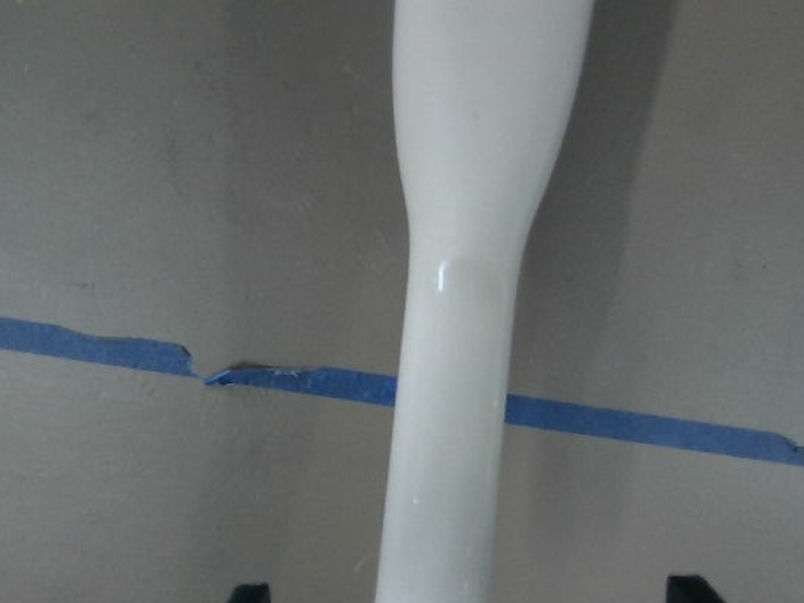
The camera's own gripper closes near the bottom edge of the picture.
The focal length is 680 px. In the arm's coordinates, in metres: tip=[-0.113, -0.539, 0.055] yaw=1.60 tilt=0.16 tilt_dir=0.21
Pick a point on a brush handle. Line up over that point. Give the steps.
Brush handle: at (487, 69)
Spot straight below the gripper: (464, 598)
Offset right in the picture ≈ 0.005 m
Offset up in the picture ≈ 0.117 m
Picture right, in the arm's axes = (cos(yaw), sin(yaw)) = (cos(1.60), sin(1.60)) = (-0.029, 1.000)
Picture up, in the arm's axes = (-sin(yaw), cos(yaw)) = (-1.000, -0.029)
Move = offset right × picture right + offset up × picture up = 0.005 × (-0.029, 1.000) + 0.117 × (-1.000, -0.029) = (-0.117, 0.002) m
Goal = tip + move = (-0.113, -0.539) + (-0.117, 0.002) = (-0.230, -0.537) m
Distance to move = √((-0.117)² + 0.002²) = 0.117 m
Lined up to begin with (within 0.02 m)? 0.117 ≥ 0.02, so no
